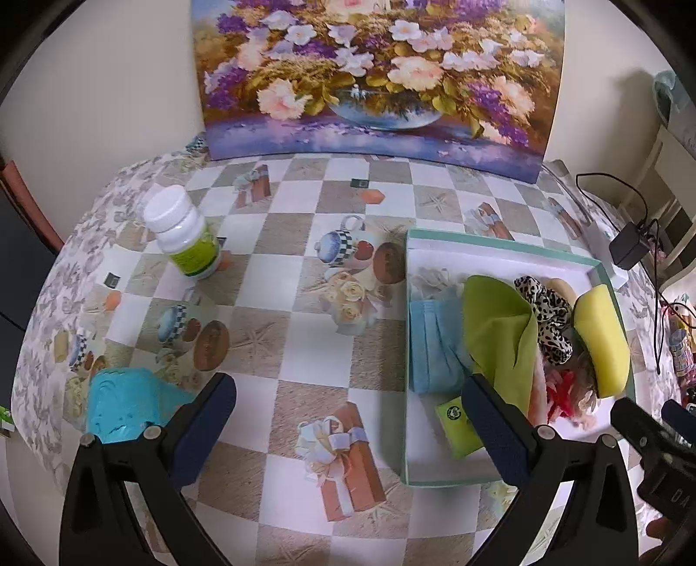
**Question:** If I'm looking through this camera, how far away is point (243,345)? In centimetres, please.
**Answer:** 23.7 cm

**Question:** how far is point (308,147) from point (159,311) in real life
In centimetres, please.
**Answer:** 32.9 cm

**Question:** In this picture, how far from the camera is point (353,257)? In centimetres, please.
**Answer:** 28.1 cm

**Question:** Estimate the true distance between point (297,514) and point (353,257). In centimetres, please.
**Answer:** 25.4 cm

